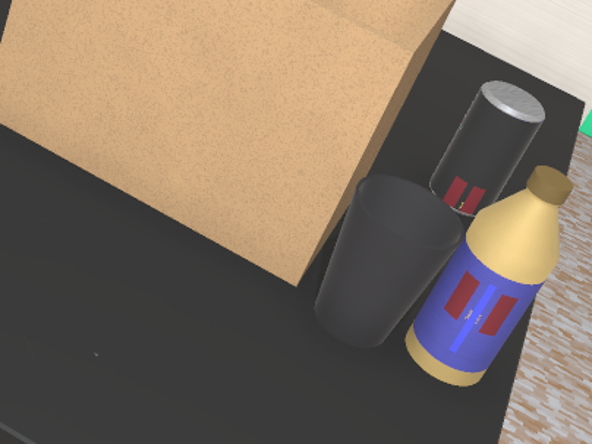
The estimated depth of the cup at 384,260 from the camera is 30.8in.
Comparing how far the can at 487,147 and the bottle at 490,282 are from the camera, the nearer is the bottle.
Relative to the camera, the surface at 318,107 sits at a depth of 31.4in.
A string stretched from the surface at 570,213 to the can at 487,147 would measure 66.1in.
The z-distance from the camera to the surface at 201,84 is 32.2in.
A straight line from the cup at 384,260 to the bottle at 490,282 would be 3.2in long.
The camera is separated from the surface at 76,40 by 32.9in.
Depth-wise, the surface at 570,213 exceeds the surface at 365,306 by 71.8in.
